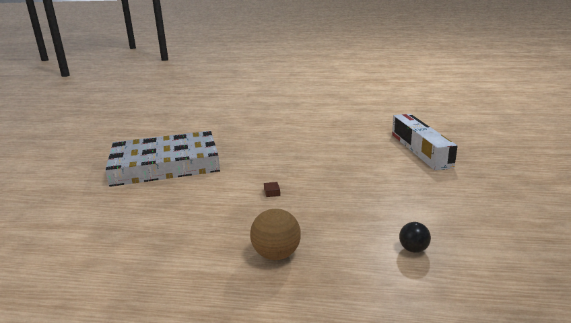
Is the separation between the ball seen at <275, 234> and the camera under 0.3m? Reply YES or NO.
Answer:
NO
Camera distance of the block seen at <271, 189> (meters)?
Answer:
0.719m
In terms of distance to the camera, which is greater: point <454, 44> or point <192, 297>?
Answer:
point <454, 44>
